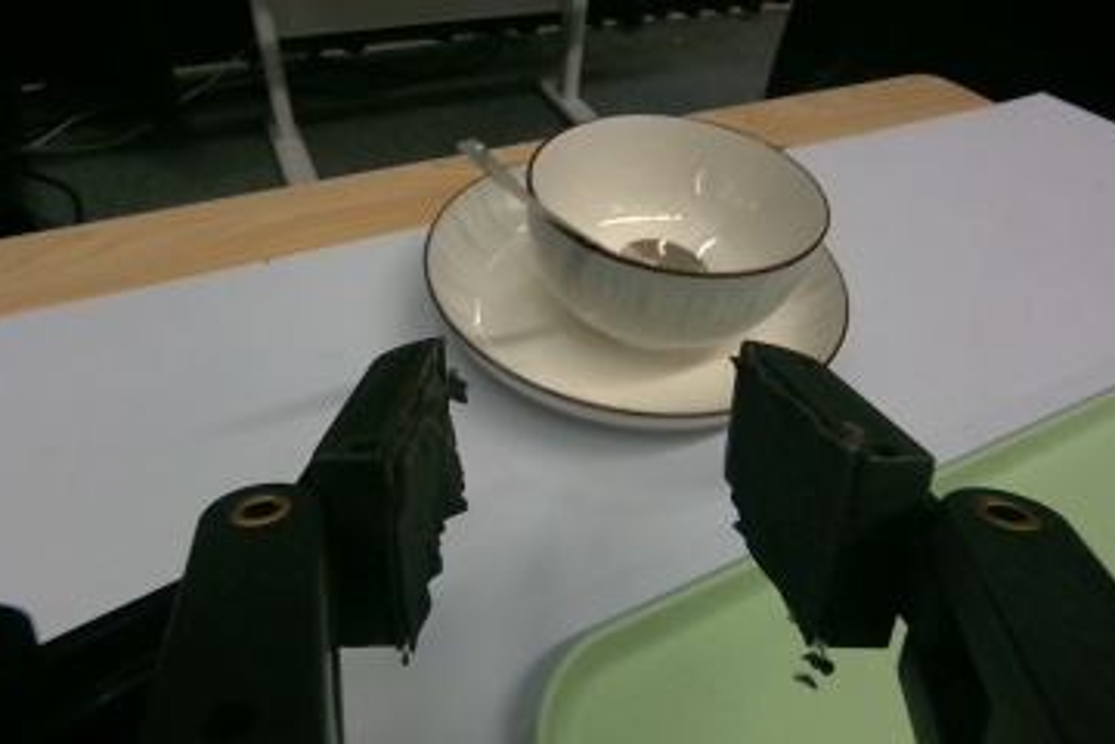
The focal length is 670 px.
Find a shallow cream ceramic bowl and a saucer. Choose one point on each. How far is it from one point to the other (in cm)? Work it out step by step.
Shallow cream ceramic bowl: pixel (673, 178), depth: about 29.5 cm
Saucer: pixel (624, 385), depth: about 27.2 cm
Difference in the image plane: about 9.4 cm
Depth difference = 29.5 - 27.2 = 2.3 cm
Total distance = sqrt(difference in the image plane^2 + depth difference^2) = sqrt(9.4^2 + 2.3^2) = 9.7 cm
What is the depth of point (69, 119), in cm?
163.7
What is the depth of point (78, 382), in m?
0.265
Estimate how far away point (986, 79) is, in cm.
103.7
